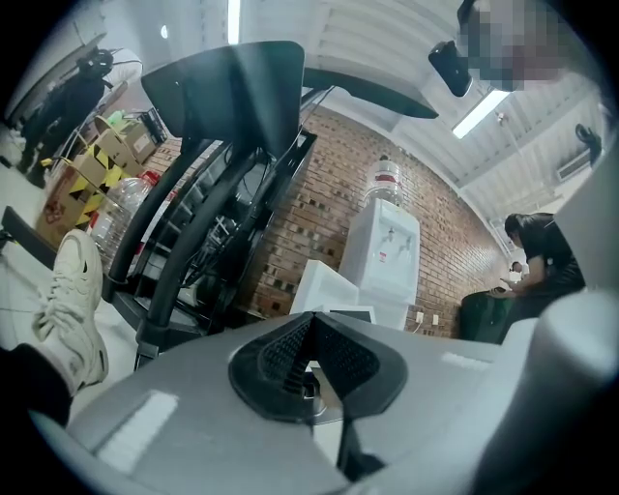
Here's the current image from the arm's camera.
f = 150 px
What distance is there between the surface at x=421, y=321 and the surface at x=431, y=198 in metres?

Approximately 1.390 m.

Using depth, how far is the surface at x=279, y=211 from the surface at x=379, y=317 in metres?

It comes to 0.553 m.

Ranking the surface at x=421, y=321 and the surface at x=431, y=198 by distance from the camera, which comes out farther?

Looks like the surface at x=431, y=198.

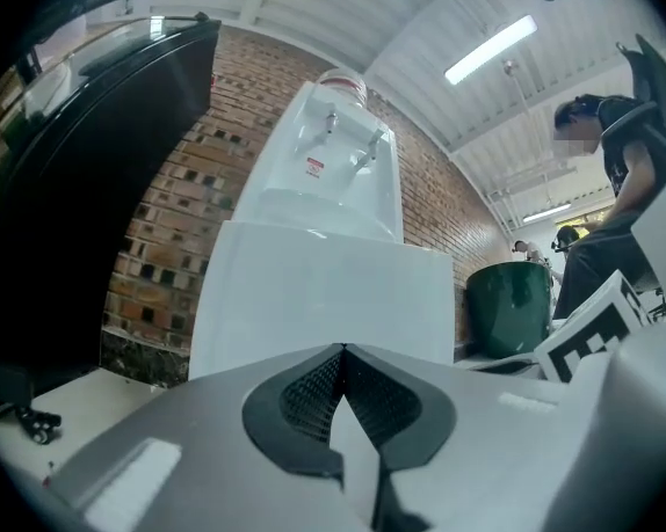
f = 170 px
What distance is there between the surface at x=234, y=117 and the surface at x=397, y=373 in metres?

Approximately 0.994 m.

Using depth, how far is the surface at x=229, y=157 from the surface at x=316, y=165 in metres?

It comes to 0.504 m.

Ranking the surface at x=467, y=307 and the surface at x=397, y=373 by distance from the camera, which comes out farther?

Looks like the surface at x=467, y=307.

